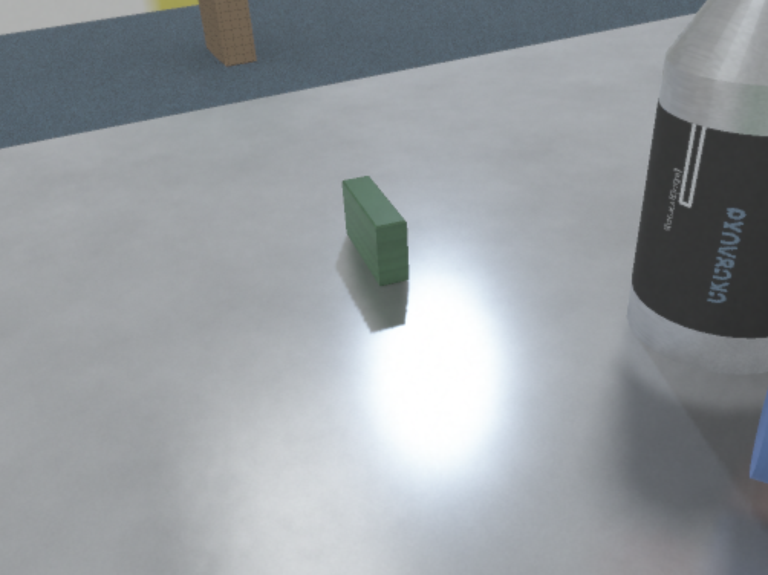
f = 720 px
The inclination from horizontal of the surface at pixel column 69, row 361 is 0°.
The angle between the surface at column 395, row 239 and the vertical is 0°.
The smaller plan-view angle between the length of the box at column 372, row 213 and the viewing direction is 16°.
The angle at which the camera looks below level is 32°.
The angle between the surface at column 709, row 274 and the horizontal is 90°.
